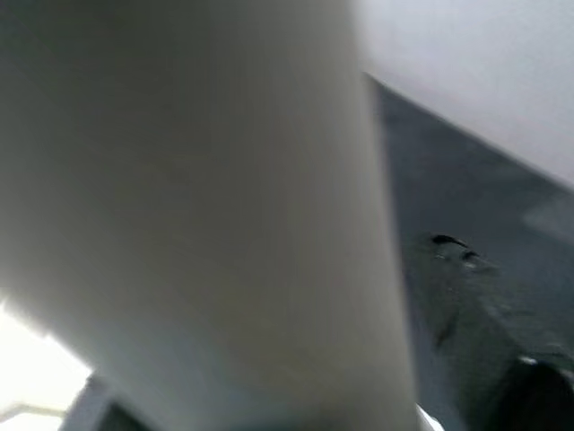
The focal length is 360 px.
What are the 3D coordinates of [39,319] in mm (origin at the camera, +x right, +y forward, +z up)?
(-39, 58, -17)

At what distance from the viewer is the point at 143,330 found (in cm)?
5.0

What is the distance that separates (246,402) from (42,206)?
0.04 m

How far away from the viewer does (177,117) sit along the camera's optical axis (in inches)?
1.92

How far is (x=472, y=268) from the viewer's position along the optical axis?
94mm

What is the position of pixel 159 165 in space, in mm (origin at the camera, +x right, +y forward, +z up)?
(-17, 49, 6)

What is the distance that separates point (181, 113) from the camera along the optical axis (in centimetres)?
4.9

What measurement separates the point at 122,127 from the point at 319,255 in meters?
0.03

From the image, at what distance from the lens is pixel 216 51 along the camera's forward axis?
0.155ft

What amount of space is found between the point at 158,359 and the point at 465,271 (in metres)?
0.06

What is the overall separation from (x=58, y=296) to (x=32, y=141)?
0.071ft

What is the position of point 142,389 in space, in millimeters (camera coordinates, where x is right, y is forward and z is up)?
(-22, 54, -26)

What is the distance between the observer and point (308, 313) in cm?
5.2

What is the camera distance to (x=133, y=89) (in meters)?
0.05

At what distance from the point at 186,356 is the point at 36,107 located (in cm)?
4.0

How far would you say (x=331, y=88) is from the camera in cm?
8.3

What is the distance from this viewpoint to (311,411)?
61 millimetres
